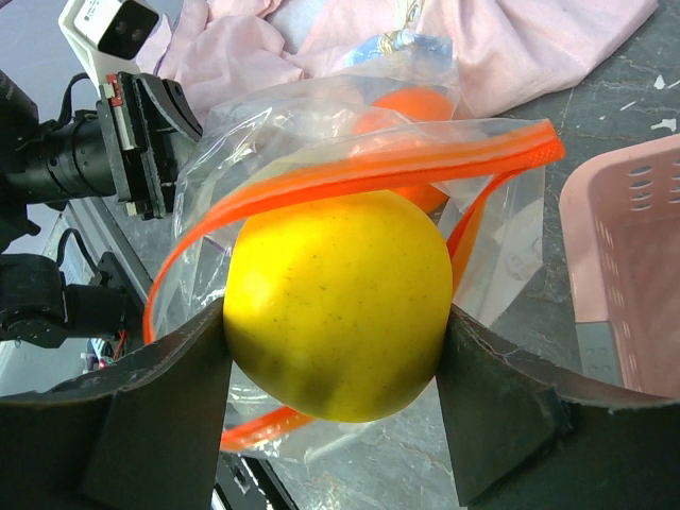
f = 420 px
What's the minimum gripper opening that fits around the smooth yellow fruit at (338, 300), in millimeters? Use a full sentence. A grasp on the smooth yellow fruit at (338, 300) requires a jaw opening of about 65 mm.
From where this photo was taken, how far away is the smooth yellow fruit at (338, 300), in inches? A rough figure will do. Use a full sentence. From where the picture was taken, the smooth yellow fruit at (338, 300) is about 4 in away.
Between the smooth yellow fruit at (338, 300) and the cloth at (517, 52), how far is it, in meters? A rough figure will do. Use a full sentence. The actual distance between the cloth at (517, 52) and the smooth yellow fruit at (338, 300) is close to 0.22 m.
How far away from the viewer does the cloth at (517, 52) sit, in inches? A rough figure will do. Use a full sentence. Looking through the camera, the cloth at (517, 52) is about 10 in away.
